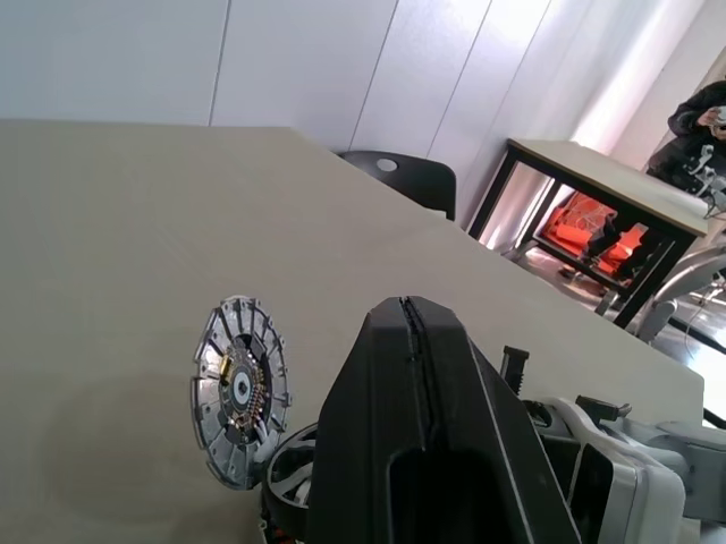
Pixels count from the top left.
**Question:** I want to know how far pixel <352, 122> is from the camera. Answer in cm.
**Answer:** 92.7

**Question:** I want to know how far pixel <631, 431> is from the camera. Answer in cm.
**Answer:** 26.8

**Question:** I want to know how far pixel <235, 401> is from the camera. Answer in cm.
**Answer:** 20.3

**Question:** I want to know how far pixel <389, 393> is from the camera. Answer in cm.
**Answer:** 6.5

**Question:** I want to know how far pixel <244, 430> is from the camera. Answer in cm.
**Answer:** 20.6

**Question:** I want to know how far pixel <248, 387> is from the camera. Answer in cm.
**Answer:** 21.6

